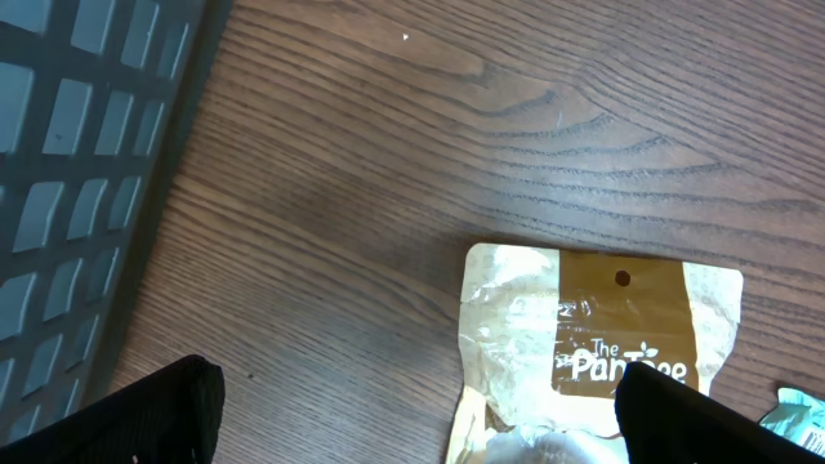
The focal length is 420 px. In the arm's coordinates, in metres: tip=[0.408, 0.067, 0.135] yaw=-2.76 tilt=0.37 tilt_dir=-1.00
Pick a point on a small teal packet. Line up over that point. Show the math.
Small teal packet: at (794, 420)
Spot straight below the gripper: (431, 269)
Offset right in the image ≈ 0.200 m
Offset up in the image ≈ -0.079 m
Image right, in the arm's axes = (cos(yaw), sin(yaw)) = (cos(-2.76), sin(-2.76)) = (-0.928, -0.372)
Image up, in the arm's axes = (-sin(yaw), cos(yaw)) = (0.372, -0.928)
Move = offset right × image right + offset up × image up = 0.200 × (-0.928, -0.372) + (-0.079) × (0.372, -0.928) = (-0.215, -0.001) m
New position = tip + move = (0.408, 0.067) + (-0.215, -0.001) = (0.193, 0.066) m
Distance to move = √((-0.215)² + (-0.001)²) = 0.215 m
Lined up before the move (within 0.02 m)? 0.215 ≥ 0.02, so no
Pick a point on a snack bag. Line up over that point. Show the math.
Snack bag: at (571, 313)
Spot straight below the gripper: (431, 269)
Offset right in the image ≈ 0.066 m
Offset up in the image ≈ -0.011 m
Image right, in the arm's axes = (cos(yaw), sin(yaw)) = (cos(-2.76), sin(-2.76)) = (-0.928, -0.372)
Image up, in the arm's axes = (-sin(yaw), cos(yaw)) = (0.372, -0.928)
Move = offset right × image right + offset up × image up = 0.066 × (-0.928, -0.372) + (-0.011) × (0.372, -0.928) = (-0.065, -0.014) m
New position = tip + move = (0.408, 0.067) + (-0.065, -0.014) = (0.343, 0.053) m
Distance to move = √((-0.065)² + (-0.014)²) = 0.066 m
Lined up before the move (within 0.02 m)? 0.066 ≥ 0.02, so no
